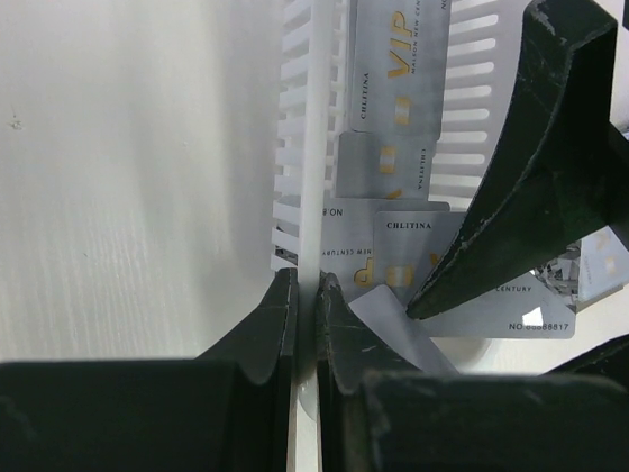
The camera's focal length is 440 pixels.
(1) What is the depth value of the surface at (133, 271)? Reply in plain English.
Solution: Maybe 17 centimetres.
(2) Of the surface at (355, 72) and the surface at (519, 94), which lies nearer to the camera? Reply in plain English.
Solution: Going with the surface at (519, 94).
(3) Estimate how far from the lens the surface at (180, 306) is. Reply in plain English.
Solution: I'd estimate 18 centimetres.
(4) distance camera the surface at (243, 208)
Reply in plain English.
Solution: 19 centimetres from the camera.
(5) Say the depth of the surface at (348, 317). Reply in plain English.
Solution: The surface at (348, 317) sits about 10 centimetres away.
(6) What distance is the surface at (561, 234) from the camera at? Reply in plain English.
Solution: 15 centimetres or so.
